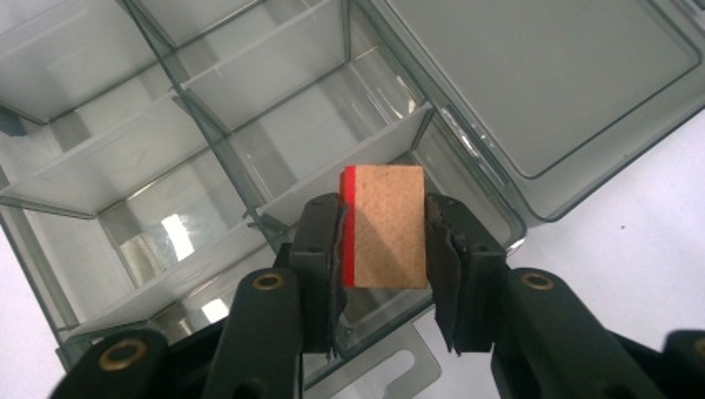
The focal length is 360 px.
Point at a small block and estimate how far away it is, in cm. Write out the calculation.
Position in the image: (383, 226)
Opposite edges: (382, 165), (382, 288)
Size in the image = 288 - 165 = 123 px
Actual size: about 3.0 cm
Distance from the camera = focal length * actual size / size in the image = 360 * 3.0 / 123 = 8.8 cm
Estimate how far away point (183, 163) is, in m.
0.150
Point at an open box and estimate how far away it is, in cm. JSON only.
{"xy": [207, 125], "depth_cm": 12.3}
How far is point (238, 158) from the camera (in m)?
0.148
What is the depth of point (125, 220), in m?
0.147
